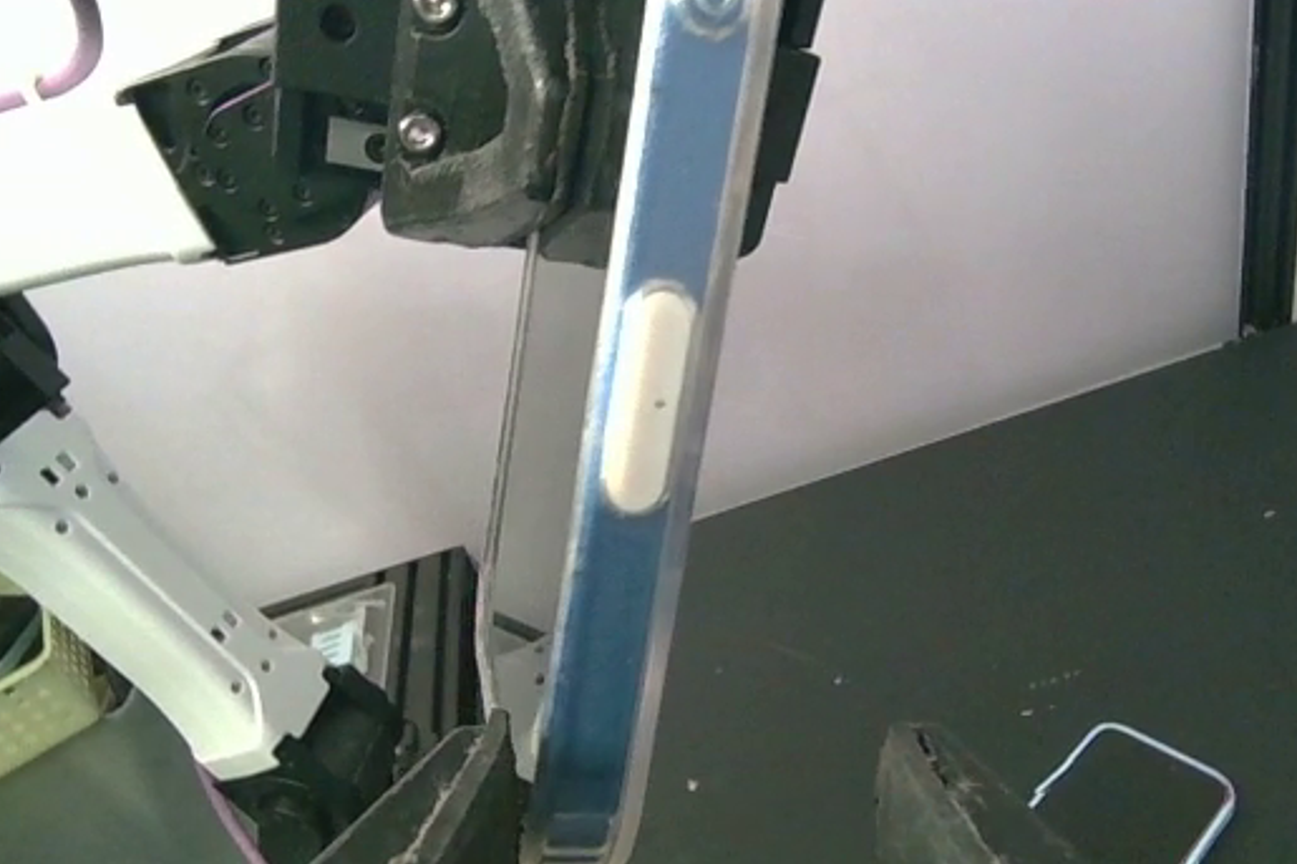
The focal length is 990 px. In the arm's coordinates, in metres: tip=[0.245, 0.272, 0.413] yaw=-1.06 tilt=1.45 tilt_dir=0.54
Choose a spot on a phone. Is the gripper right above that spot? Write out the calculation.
Phone: at (648, 384)
Where the gripper would land: (703, 776)
Error right in the picture ≈ 0.004 m
Error up in the picture ≈ 0.009 m
Picture right, in the arm's axes = (cos(yaw), sin(yaw)) = (cos(-1.06), sin(-1.06)) = (0.489, -0.872)
Picture up, in the arm's axes = (-sin(yaw), cos(yaw)) = (0.872, 0.489)
Move = error right × picture right + error up × picture up = 0.004 × (0.489, -0.872) + 0.009 × (0.872, 0.489) = (0.010, 0.001) m
Target = tip + move = (0.245, 0.272) + (0.010, 0.001) = (0.255, 0.273) m
Length of the move = √(0.010² + 0.001²) = 0.010 m
Lined up (within 0.02 m)? 0.010 < 0.02, so yes
